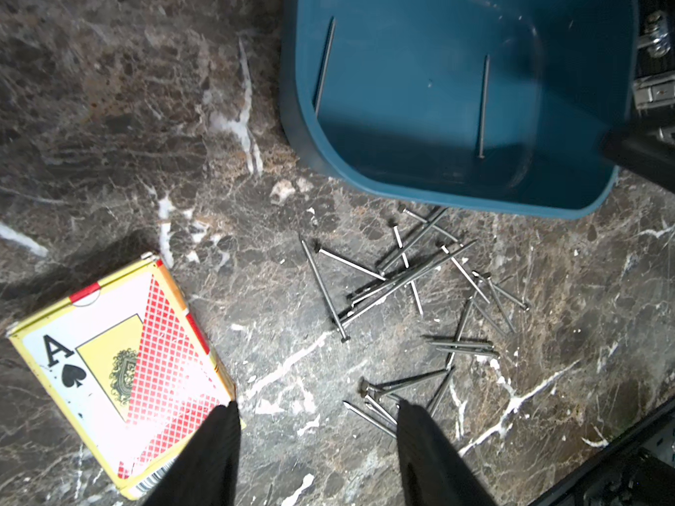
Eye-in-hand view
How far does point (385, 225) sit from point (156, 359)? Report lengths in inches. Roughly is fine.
Best guess: 6 in.
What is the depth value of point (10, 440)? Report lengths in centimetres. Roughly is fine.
16 cm, roughly.
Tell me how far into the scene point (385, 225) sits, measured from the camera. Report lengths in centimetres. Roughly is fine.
I'd estimate 24 cm.
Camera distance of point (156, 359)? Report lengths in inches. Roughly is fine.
Around 7 in.
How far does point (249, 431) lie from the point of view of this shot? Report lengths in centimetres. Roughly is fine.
About 22 cm.
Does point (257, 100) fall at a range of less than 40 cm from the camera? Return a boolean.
true
